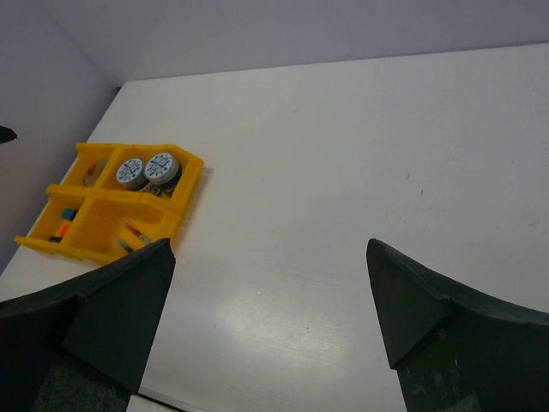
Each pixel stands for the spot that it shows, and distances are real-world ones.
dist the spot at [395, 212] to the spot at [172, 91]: 66 cm.
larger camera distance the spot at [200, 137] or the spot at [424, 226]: The spot at [200, 137].
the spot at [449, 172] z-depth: 52 cm.
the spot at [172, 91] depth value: 87 cm.
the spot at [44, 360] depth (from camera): 7 cm.
